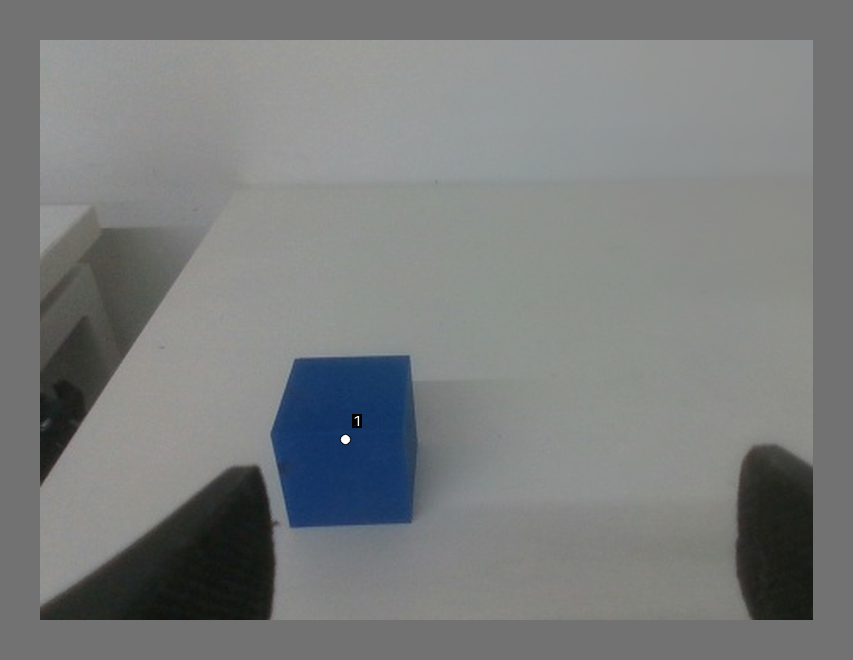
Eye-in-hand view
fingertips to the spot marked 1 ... 19.2 centimeters
